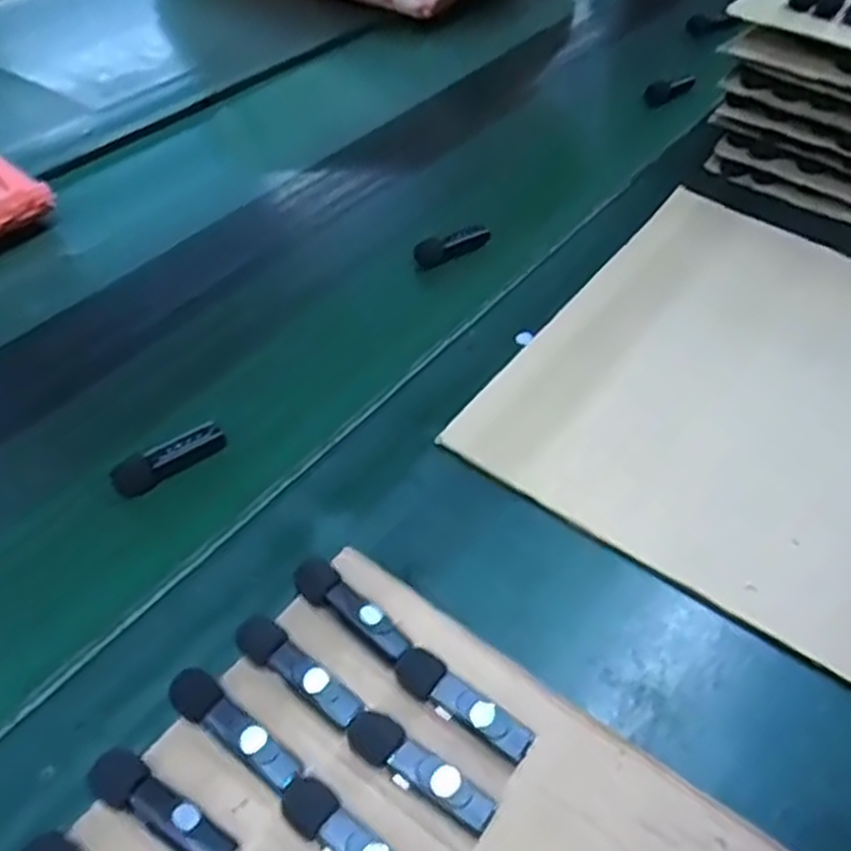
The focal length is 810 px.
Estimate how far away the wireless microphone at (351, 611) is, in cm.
37.2
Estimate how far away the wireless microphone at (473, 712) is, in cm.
34.4
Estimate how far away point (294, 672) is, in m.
0.343
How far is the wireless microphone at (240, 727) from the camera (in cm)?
33.2
